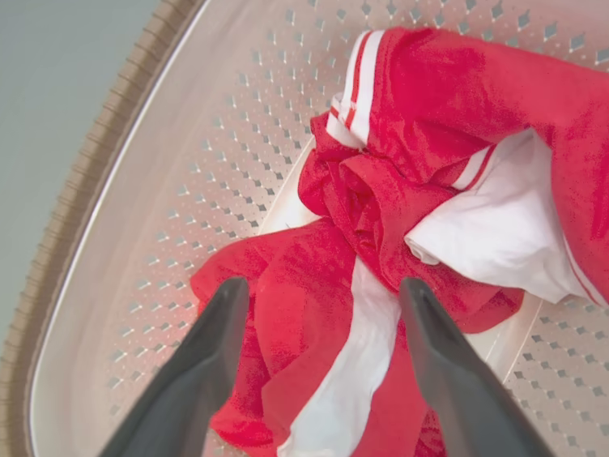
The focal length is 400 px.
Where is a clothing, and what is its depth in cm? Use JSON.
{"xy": [507, 129], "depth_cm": 16.8}
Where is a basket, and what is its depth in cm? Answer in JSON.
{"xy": [159, 185], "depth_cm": 19.3}
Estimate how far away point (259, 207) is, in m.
0.267
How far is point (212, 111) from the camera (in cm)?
19.8
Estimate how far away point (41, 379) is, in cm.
16.7
